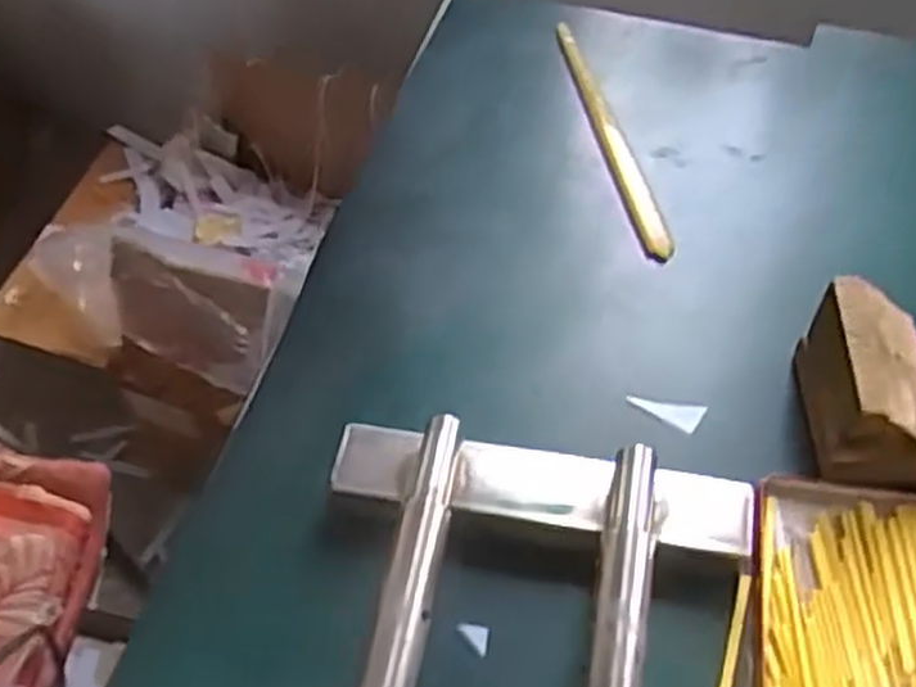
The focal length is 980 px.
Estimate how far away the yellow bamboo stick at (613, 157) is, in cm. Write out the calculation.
Opposite edges: (560, 23), (666, 262)
Physical size ≈ 16.7 cm
Size in pixels = √((666 - 560)² + (262 - 23)²) = 261 px
Depth = focal length × physical size / size in pixels = 980 × 16.7 / 261 = 62.7 cm
